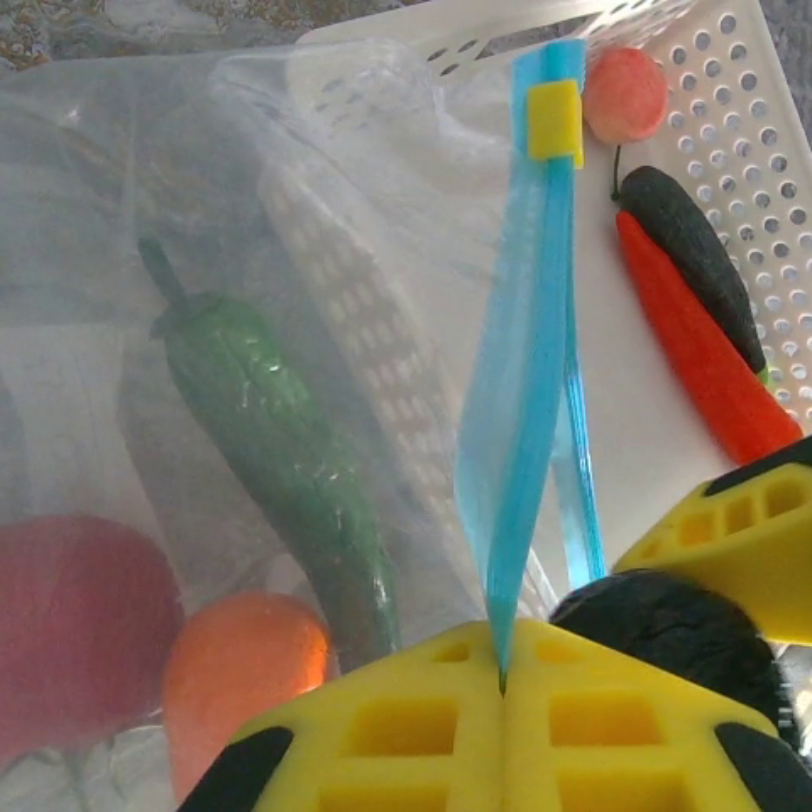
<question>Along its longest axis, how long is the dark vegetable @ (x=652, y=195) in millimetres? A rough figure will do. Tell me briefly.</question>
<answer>Probably 114 mm.</answer>
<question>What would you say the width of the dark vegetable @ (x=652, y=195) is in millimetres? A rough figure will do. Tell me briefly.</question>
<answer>Just about 27 mm.</answer>
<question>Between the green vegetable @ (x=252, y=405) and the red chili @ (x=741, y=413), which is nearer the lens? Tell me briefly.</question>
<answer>The green vegetable.</answer>
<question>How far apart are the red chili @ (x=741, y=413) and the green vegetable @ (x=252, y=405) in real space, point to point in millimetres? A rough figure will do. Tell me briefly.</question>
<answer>Looks like 266 mm.</answer>
